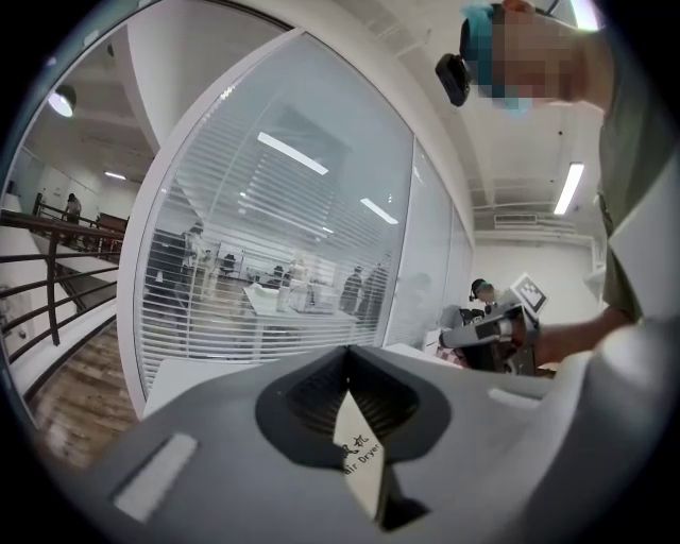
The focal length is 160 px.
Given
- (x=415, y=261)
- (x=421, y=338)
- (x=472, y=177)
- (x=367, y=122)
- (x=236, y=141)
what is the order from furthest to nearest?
(x=472, y=177), (x=421, y=338), (x=415, y=261), (x=367, y=122), (x=236, y=141)

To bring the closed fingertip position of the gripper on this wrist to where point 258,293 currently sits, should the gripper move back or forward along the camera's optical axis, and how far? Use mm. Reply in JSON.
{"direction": "forward", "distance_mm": 359}

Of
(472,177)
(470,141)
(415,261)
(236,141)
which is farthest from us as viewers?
(472,177)

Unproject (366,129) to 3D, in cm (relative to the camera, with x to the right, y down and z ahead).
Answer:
(12.4, -75.4, 68.6)

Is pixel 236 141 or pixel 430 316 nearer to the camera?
pixel 236 141

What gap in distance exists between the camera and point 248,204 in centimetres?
42.4

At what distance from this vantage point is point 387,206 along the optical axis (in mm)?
831

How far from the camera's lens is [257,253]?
1.513 feet

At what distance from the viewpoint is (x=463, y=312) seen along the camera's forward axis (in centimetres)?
221.3

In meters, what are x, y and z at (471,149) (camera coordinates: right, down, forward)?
(1.973, -1.863, 1.702)

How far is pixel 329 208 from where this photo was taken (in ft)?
2.008

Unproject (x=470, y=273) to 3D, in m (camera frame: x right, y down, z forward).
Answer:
(2.724, 0.073, 2.898)

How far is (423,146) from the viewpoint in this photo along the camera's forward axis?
43.21 inches

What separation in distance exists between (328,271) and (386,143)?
83.9 centimetres

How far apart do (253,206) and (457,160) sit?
9.718 ft

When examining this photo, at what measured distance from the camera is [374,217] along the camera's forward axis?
0.773 meters

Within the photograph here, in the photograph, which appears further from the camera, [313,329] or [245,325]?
[313,329]

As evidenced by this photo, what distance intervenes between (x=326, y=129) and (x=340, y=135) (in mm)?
76

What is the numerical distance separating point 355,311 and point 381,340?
1.093ft

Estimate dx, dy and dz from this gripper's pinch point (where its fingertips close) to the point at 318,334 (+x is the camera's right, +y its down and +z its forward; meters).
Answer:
(-0.107, 0.205, 0.506)

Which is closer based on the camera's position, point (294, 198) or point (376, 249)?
point (294, 198)

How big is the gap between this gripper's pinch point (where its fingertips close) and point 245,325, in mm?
472

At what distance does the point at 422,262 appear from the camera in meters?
1.149

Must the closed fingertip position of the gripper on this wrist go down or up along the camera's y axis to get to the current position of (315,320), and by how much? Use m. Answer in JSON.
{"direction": "down", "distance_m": 0.143}

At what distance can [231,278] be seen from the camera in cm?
41.4

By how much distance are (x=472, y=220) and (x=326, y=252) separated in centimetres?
352.1

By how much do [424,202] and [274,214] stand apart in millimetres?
1137
